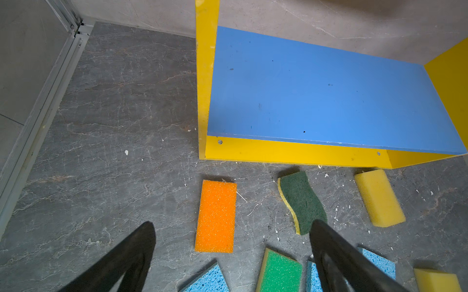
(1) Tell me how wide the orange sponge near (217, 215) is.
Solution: 6.8 cm
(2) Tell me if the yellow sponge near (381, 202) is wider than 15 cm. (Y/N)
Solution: N
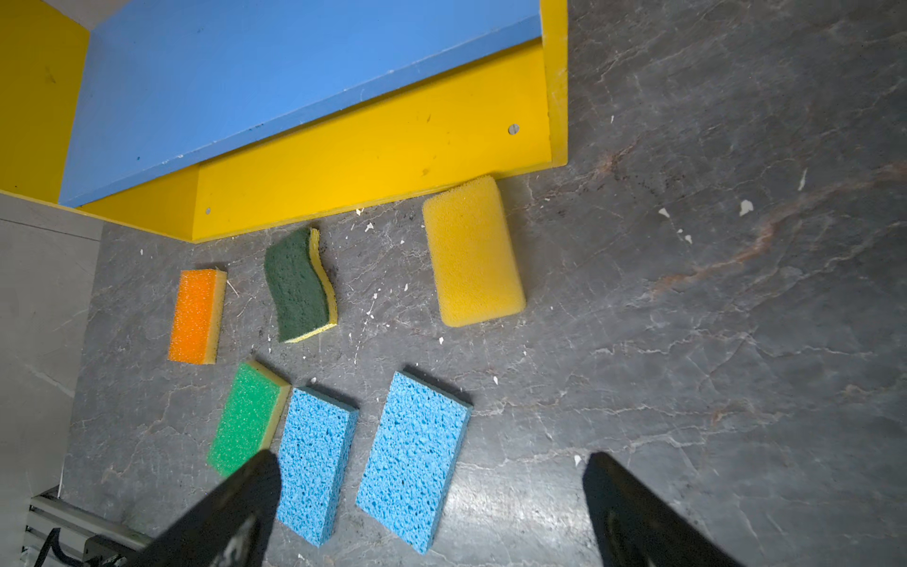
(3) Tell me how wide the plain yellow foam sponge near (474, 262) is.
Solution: 7.0 cm
